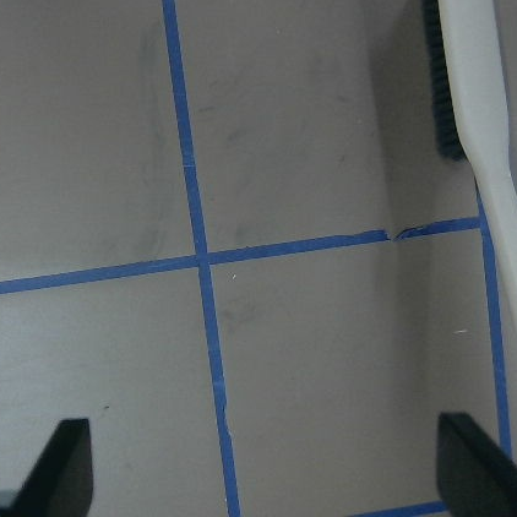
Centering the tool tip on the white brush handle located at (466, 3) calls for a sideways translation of 6.7in to the right.
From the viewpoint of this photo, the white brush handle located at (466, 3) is 16.5in away.
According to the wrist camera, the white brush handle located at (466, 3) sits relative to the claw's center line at 7.7in up.
